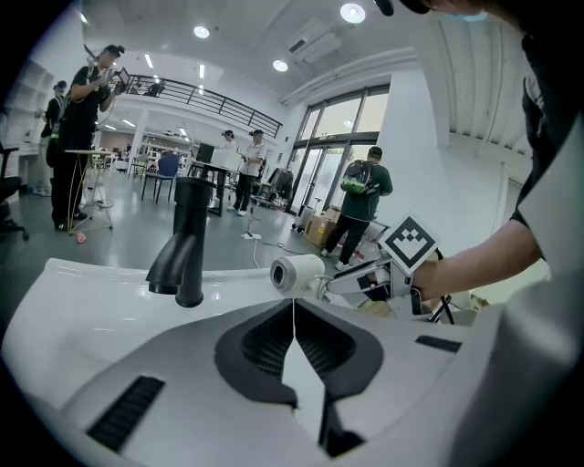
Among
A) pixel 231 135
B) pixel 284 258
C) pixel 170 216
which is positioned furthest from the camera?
pixel 231 135

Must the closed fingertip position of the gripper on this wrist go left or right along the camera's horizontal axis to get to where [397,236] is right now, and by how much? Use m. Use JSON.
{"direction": "right", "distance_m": 0.134}

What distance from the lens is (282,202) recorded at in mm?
4637

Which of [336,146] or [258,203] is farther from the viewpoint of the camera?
[258,203]

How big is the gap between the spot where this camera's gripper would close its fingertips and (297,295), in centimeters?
18.9

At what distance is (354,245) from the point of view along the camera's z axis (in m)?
1.62

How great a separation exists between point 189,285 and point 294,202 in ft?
14.75

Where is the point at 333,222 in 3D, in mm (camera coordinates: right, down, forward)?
(680, -181, 2219)

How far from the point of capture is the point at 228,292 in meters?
0.23

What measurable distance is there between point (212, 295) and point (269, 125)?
21.333 ft

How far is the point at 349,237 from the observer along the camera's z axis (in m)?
1.65

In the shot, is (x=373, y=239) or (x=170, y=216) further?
(x=373, y=239)

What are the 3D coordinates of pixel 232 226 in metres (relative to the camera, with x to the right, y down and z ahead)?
(-0.832, -0.089, 1.820)

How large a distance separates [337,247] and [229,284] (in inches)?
84.14

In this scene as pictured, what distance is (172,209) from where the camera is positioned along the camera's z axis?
159.9cm

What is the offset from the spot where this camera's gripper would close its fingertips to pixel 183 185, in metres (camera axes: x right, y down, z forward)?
(-0.124, -0.104, 0.011)

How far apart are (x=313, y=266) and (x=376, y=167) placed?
159.3 centimetres

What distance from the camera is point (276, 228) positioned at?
97.03 inches

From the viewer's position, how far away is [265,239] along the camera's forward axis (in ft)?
5.91

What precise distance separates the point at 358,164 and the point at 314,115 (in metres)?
4.51

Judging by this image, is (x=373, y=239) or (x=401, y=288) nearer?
(x=401, y=288)

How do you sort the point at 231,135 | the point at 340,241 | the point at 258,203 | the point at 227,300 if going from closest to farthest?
1. the point at 227,300
2. the point at 340,241
3. the point at 231,135
4. the point at 258,203

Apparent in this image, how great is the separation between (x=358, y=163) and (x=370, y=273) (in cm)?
154.3

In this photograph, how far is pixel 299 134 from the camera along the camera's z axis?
4583 mm

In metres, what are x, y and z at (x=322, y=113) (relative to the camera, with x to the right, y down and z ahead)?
(1.038, -4.114, 3.805)

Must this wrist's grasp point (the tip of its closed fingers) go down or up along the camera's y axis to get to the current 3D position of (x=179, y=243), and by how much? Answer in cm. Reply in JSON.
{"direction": "up", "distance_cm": 4.3}

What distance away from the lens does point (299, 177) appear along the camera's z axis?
4381mm
